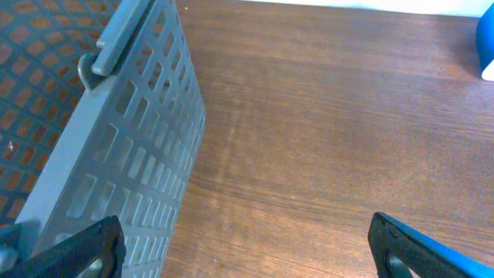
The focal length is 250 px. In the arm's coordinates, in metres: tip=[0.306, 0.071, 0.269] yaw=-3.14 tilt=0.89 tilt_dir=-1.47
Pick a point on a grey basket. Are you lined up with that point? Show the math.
Grey basket: pixel (116, 154)
Going straight down, the gripper lands at: (271, 247)
Error right in the picture: about -0.105 m
Error up in the picture: about 0.056 m
Picture right, in the arm's axes = (cos(yaw), sin(yaw)) = (cos(-3.14), sin(-3.14)) = (-1.000, -0.002)
Picture up, in the arm's axes = (-sin(yaw), cos(yaw)) = (0.002, -1.000)
Move = error right * picture right + error up * picture up = -0.105 * (-1.000, -0.002) + 0.056 * (0.002, -1.000) = (0.105, -0.056) m
New position = tip + move = (0.306, 0.071) + (0.105, -0.056) = (0.411, 0.015) m
Distance to move = sqrt(0.105^2 + (-0.056)^2) = 0.119 m
Lined up (within 0.02 m)? 0.119 >= 0.02, so no
